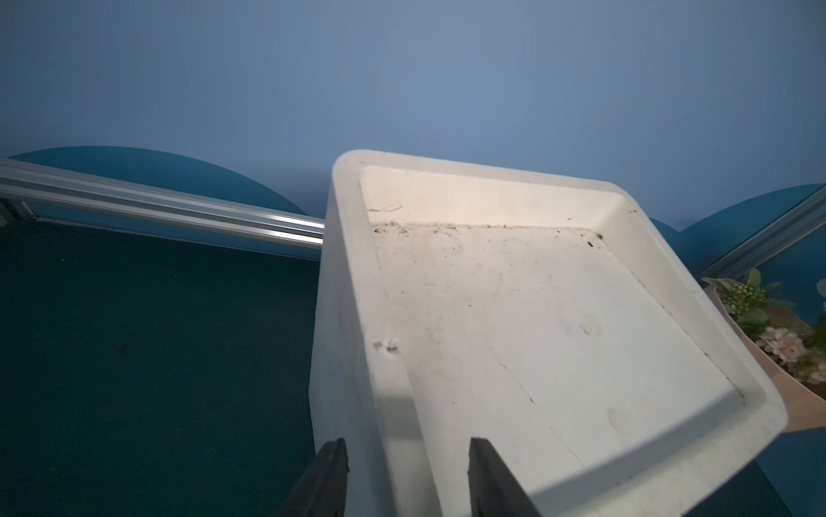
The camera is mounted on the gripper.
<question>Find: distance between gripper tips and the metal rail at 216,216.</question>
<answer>About 37.1 cm</answer>
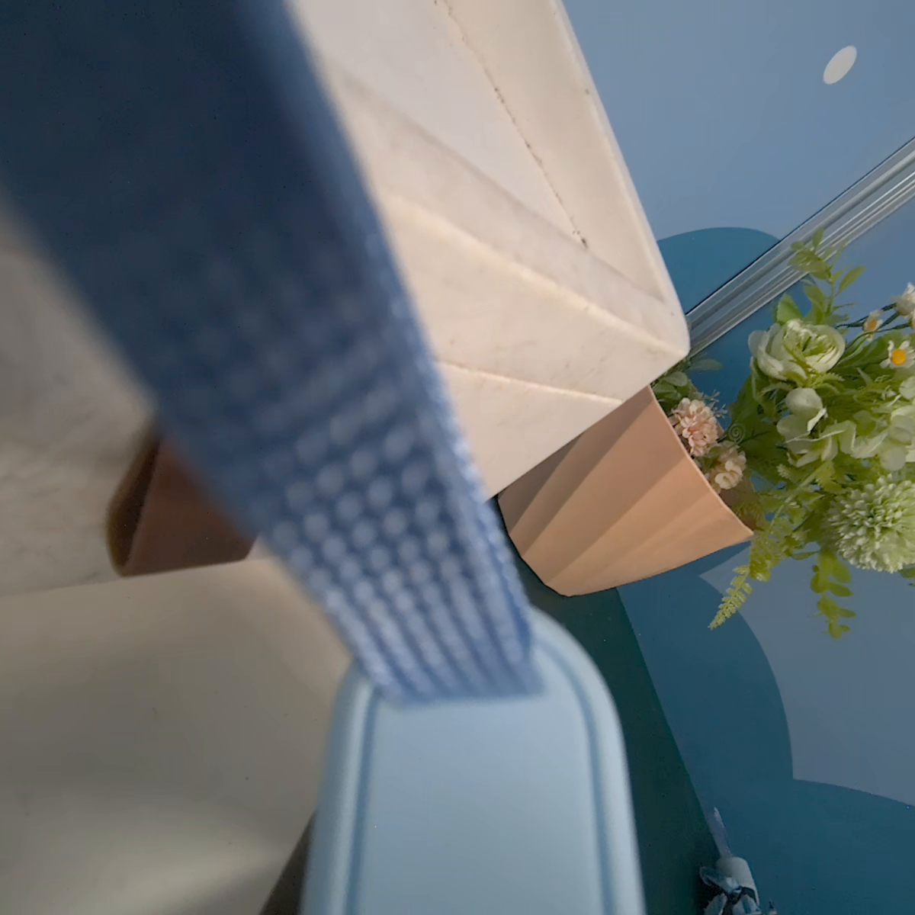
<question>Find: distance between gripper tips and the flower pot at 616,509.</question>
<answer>About 33.6 cm</answer>
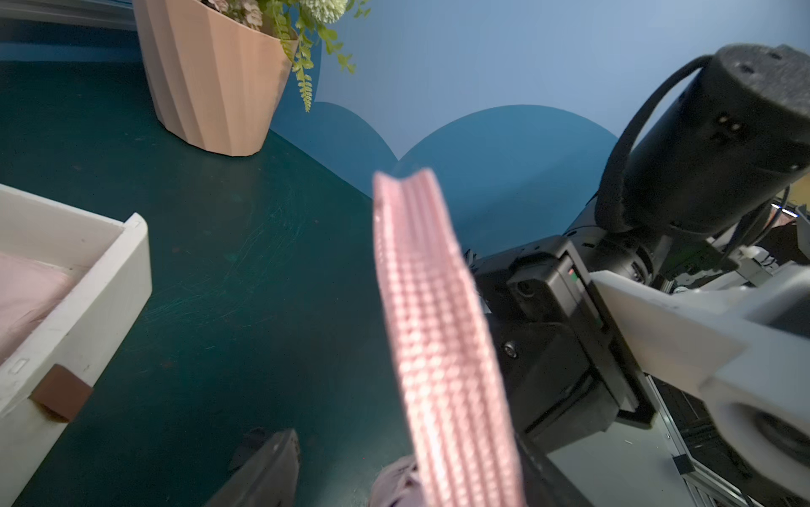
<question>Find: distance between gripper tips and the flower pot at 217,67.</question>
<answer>About 44.8 cm</answer>
